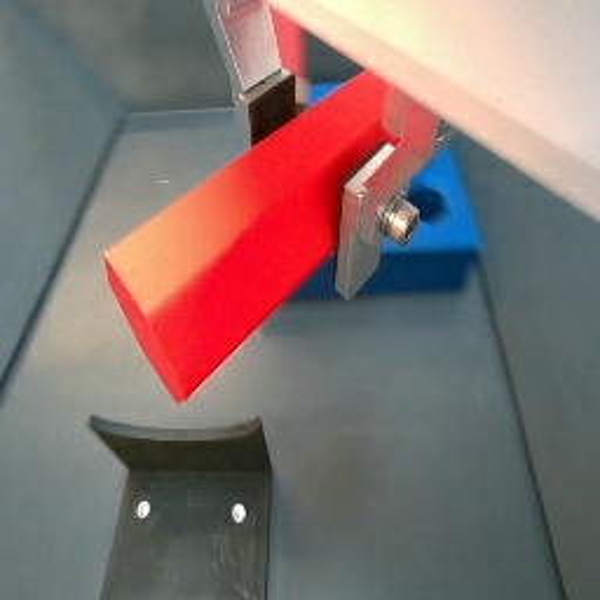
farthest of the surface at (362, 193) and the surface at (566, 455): The surface at (566, 455).
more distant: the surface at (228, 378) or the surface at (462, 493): The surface at (228, 378).
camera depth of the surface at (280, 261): 12.0 centimeters.
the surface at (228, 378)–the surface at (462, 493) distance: 21.1 centimeters.
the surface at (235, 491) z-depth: 28.9 centimeters.
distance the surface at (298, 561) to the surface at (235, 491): 6.2 centimeters.
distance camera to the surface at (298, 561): 26.9 centimeters.
